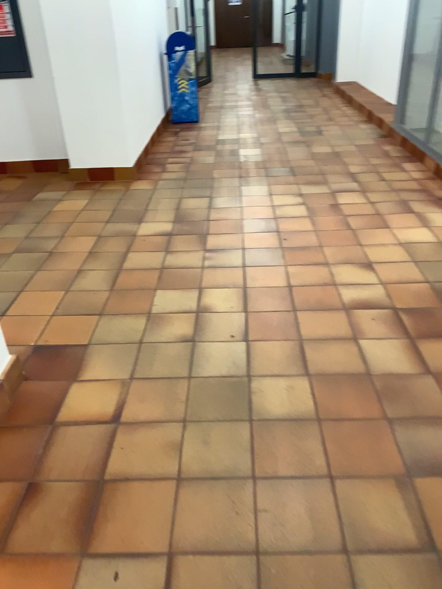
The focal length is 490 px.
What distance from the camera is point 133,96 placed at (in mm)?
4258

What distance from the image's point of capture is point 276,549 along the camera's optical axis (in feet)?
4.51

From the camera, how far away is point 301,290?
263 cm

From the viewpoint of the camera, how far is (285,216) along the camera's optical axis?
3.56m

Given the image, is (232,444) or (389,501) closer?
(389,501)

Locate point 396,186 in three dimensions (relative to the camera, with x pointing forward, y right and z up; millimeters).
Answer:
(4082, 1462, 846)

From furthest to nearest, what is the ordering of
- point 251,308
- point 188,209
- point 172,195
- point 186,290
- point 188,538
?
1. point 172,195
2. point 188,209
3. point 186,290
4. point 251,308
5. point 188,538

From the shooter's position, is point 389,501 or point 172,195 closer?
point 389,501

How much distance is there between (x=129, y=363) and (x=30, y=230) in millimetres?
1840

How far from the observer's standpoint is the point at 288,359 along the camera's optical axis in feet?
6.98

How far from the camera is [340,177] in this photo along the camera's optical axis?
4312 millimetres

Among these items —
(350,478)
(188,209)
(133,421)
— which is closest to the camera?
(350,478)

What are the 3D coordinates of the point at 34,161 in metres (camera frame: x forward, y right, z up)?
(4.78, -1.81, 1.24)

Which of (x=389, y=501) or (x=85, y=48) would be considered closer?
(x=389, y=501)

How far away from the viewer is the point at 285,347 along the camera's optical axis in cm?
220

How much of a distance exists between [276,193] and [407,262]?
56.5 inches

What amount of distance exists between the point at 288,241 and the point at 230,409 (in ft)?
5.13

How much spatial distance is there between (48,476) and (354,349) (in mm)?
1323

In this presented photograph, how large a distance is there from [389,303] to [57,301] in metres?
1.73

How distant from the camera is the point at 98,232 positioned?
3.44 m

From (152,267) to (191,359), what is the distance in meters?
0.94

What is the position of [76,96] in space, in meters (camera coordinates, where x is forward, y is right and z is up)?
(4.16, -1.22, 1.62)

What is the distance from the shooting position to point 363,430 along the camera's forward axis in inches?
69.1
